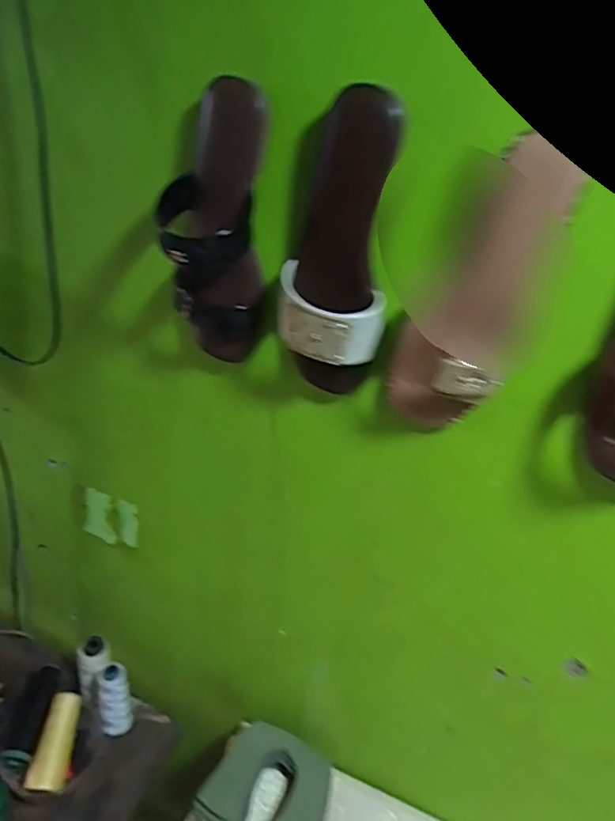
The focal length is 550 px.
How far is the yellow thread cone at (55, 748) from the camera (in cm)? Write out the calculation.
Endpoints: (76, 693), (41, 792)
True size ≈ 13.7 cm
Size in pixels = √((76 - 41)² + (792 - 693)²) = 105 px
Distance = focal length · true size / size in pixels = 550 · 13.7 / 105 = 71.8 cm
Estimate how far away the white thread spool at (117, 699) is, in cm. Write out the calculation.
Endpoints: (109, 663), (119, 736)
True size ≈ 10.4 cm
Size in pixels = √((119 - 109)² + (736 - 663)²) = 74 px
Distance = focal length · true size / size in pixels = 550 · 10.4 / 74 = 77.3 cm
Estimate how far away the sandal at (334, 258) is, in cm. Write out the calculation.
Endpoints: (354, 83), (323, 391)
True size ≈ 24.9 cm
Size in pixels = √((354 - 323)² + (391 - 83)²) = 310 px
Distance = focal length · true size / size in pixels = 550 · 24.9 / 310 = 44.2 cm
